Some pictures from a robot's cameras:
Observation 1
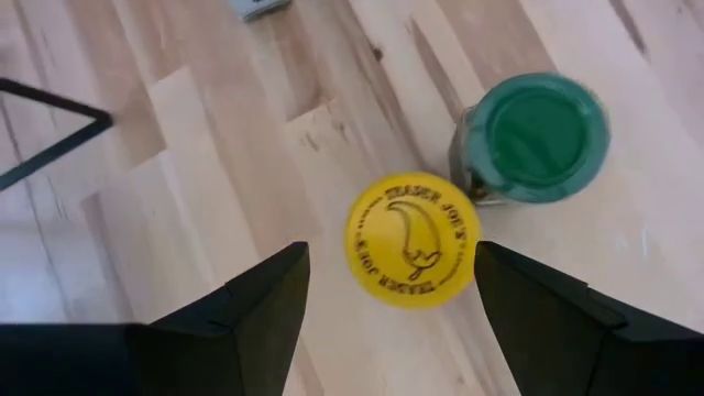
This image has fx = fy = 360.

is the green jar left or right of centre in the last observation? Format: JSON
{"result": "right"}
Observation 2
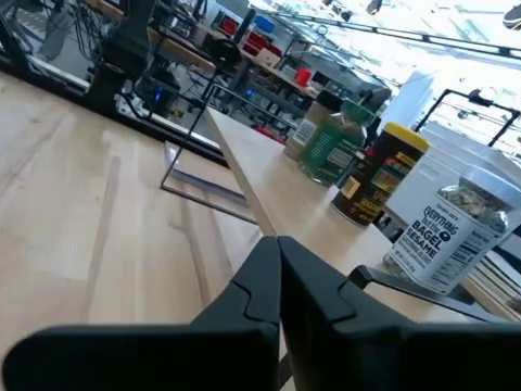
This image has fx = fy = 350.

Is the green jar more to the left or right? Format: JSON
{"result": "right"}
